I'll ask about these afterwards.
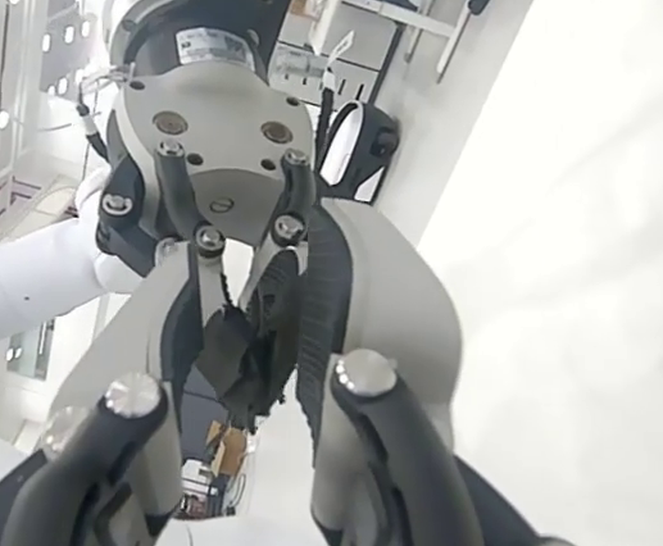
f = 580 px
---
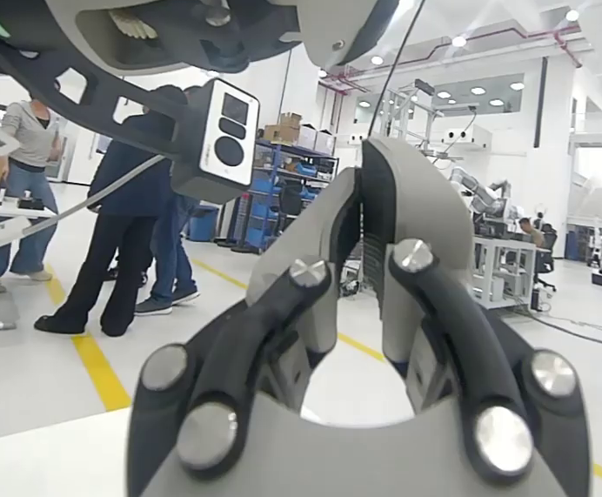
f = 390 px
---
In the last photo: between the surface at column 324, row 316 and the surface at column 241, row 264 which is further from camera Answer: surface at column 241, row 264
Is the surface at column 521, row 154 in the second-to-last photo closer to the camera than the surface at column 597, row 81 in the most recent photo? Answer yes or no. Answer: Yes
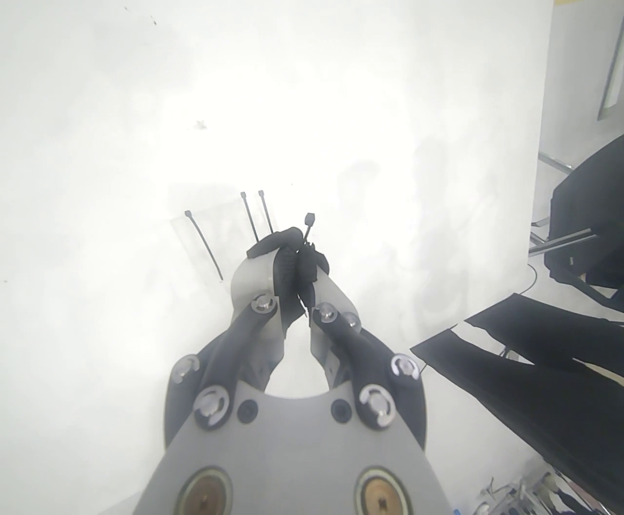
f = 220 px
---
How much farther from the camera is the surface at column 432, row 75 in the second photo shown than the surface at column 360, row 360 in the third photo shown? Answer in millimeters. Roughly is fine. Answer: 5575
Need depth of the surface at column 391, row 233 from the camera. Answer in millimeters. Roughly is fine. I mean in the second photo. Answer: 95
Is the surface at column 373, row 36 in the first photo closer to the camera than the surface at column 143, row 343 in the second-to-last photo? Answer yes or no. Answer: No
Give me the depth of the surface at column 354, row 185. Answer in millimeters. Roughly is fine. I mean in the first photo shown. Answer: 3298
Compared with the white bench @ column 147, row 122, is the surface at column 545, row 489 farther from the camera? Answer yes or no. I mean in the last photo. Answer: Yes
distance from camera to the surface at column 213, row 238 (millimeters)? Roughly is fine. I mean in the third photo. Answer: 250
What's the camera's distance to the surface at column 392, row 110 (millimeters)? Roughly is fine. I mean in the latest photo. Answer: 268
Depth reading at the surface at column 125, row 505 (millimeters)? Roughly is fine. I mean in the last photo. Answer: 316
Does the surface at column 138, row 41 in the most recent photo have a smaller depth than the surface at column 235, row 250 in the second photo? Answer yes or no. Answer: Yes
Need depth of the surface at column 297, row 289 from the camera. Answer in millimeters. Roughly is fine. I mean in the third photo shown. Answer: 113
